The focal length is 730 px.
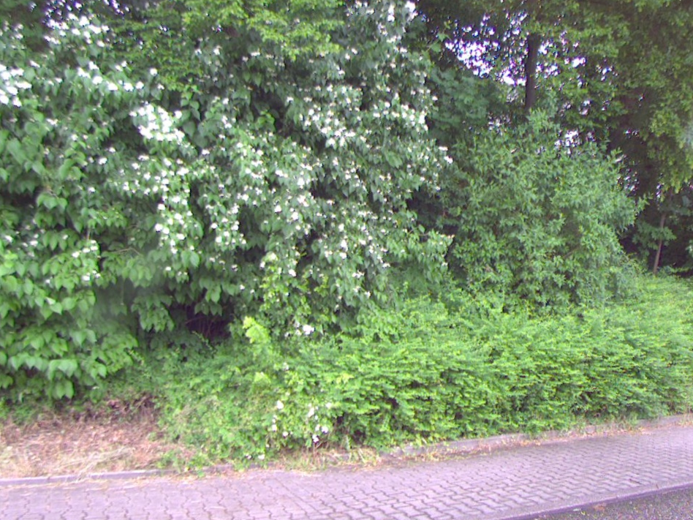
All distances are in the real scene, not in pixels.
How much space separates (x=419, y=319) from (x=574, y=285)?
2914 mm

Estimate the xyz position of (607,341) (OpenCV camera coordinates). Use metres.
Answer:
(3.08, 0.93, 8.50)

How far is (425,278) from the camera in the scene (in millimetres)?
9076

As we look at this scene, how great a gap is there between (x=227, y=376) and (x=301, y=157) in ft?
6.97

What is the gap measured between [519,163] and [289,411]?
4.22 m

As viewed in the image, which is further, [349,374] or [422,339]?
[422,339]

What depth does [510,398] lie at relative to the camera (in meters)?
8.32

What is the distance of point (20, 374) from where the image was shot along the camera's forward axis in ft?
21.6

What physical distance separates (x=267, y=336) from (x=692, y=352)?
19.0 ft

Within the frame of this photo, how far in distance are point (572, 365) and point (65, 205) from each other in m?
5.62

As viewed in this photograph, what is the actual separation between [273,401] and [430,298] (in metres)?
2.14

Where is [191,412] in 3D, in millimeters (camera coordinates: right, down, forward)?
(-1444, 1376, 6708)

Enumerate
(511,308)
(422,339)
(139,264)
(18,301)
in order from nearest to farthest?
1. (18,301)
2. (139,264)
3. (422,339)
4. (511,308)

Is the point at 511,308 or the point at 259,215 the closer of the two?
the point at 259,215

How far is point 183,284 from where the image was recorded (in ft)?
23.8

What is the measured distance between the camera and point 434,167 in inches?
428

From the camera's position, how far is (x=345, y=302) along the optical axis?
25.7 ft

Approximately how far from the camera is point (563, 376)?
8.25 metres

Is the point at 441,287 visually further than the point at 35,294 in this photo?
Yes

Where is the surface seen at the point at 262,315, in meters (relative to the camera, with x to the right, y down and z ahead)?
(-0.87, 0.56, 7.49)

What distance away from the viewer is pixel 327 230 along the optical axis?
761 cm

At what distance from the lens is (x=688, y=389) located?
899 centimetres

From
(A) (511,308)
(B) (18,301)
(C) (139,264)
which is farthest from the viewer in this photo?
(A) (511,308)
